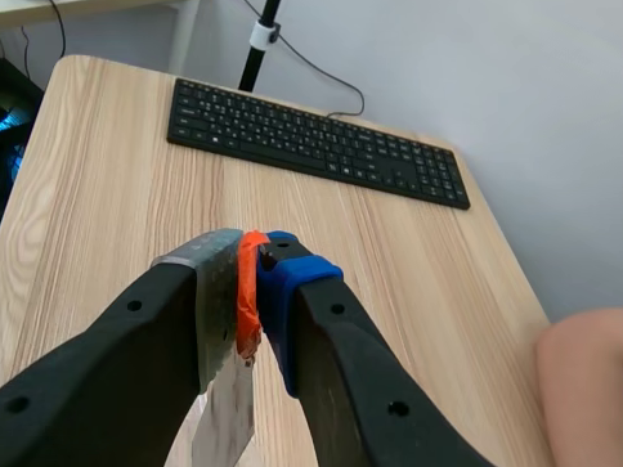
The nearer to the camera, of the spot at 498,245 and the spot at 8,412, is the spot at 8,412.
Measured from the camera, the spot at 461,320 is 0.555 m away.
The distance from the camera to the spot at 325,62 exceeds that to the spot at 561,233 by 0.119 m.
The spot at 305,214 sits 0.581 m from the camera.
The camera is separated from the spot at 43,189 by 0.468 m.
